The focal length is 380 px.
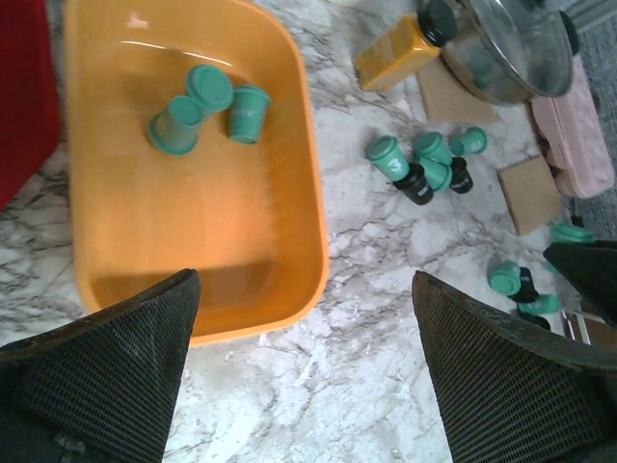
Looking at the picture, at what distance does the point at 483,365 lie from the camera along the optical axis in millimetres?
87

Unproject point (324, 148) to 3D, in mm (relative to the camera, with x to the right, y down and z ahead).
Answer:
(16, -86, 384)

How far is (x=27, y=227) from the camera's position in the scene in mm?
240

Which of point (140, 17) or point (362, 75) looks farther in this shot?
point (362, 75)

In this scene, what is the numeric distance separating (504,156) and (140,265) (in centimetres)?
53.7

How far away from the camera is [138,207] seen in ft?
0.900

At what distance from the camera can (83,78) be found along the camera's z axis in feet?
0.831

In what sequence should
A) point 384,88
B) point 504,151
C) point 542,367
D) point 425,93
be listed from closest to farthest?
point 542,367
point 384,88
point 425,93
point 504,151

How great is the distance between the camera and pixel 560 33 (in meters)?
0.566

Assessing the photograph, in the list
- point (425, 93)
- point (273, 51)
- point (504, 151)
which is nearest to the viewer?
point (273, 51)

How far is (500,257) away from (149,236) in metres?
0.456

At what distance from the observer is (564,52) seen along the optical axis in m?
0.559

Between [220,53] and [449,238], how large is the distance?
1.090 ft

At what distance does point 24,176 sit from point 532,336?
0.281 m

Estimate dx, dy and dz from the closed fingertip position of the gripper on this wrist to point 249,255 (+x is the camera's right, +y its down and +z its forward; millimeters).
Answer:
(-43, 1, 165)

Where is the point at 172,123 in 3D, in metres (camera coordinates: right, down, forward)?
(-0.094, -0.075, 0.260)

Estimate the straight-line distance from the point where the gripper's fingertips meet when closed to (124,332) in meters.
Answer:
0.069

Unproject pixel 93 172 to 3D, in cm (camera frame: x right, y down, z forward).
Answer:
(-14.9, -4.2, 26.1)

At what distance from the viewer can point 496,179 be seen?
548mm

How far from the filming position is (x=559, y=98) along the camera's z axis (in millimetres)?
594

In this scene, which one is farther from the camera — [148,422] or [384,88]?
[384,88]

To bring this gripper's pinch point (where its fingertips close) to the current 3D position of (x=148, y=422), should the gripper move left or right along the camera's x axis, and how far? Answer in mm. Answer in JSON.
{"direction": "left", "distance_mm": 39}

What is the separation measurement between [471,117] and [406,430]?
414 mm

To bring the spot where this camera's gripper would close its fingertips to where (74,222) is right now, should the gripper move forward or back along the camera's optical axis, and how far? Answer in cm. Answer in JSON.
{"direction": "forward", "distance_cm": 4.7}

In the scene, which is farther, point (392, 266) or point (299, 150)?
point (392, 266)

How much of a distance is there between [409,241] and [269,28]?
0.260 m

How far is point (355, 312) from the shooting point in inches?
14.55
